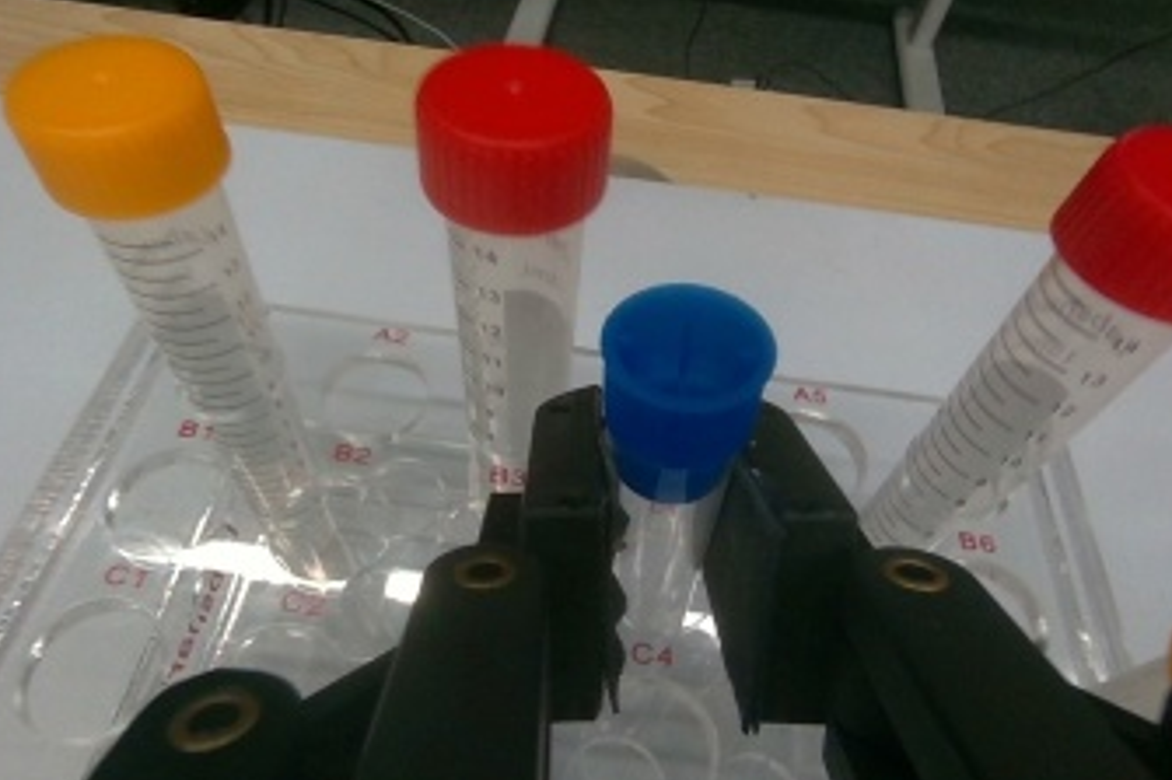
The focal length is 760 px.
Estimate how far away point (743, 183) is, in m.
0.30
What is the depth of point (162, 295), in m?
0.10
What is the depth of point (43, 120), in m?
0.08
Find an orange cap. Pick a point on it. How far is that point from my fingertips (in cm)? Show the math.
Where the fingertips would meet: at (639, 456), depth ~ 11.2 cm
Orange cap: at (110, 106), depth ~ 8.2 cm
Ahead = object depth - fingertip depth = 8.2 - 11.2 = -3.0 cm
Right of the fingertips ~ -6.0 cm
Down from the fingertips ~ -4.0 cm
Distance = sqrt(ahead**2 + right**2 + down**2) = sqrt((-3.0)**2 + (-6.0)**2 + (-4.0)**2) = 7.8 cm
